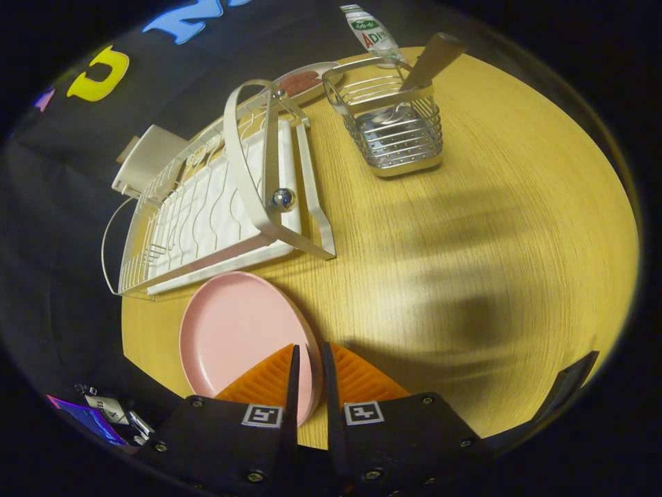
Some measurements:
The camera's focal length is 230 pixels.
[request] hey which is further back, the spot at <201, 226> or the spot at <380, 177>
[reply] The spot at <201, 226> is more distant.
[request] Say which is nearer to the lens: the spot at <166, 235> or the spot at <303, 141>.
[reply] the spot at <303, 141>
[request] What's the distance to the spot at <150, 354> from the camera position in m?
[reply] Close to 0.291 metres.
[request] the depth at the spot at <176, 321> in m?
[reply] Close to 0.270 metres.
